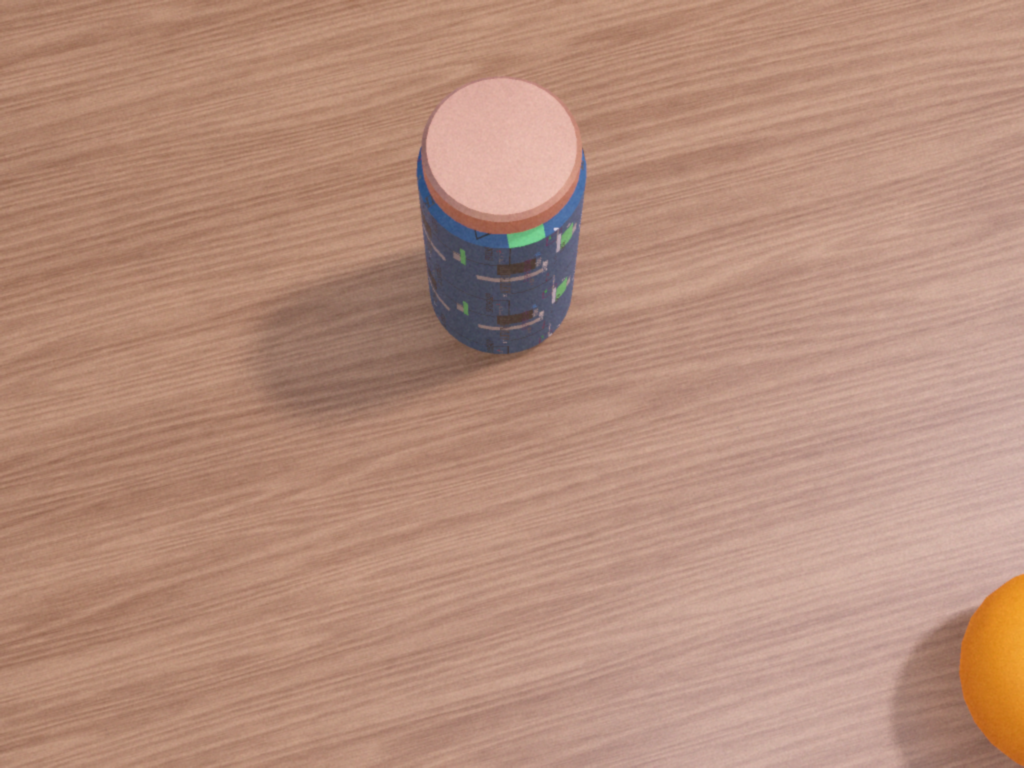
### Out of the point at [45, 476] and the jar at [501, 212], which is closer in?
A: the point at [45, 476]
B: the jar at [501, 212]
B

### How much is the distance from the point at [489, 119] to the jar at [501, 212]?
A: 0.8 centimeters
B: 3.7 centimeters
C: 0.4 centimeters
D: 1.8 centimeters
B

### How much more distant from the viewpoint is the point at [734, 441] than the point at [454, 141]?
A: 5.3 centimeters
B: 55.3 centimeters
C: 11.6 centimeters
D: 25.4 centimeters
C

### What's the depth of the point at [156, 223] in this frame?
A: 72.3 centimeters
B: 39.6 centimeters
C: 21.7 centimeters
A

